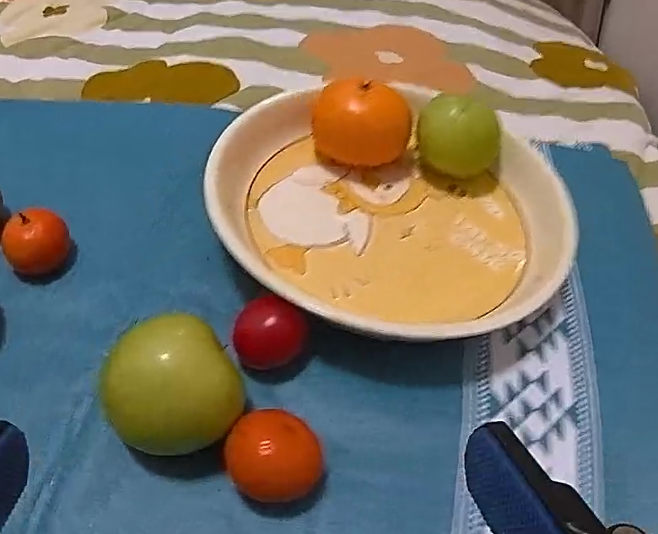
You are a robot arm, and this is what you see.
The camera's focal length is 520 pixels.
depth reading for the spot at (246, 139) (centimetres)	29.4
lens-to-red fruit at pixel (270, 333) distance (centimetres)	21.2
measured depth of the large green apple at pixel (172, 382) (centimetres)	16.9
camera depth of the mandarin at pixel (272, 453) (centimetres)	17.2
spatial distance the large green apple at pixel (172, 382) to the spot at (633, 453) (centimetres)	21.2
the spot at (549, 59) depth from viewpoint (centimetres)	86.5
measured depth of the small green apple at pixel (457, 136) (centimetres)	28.5
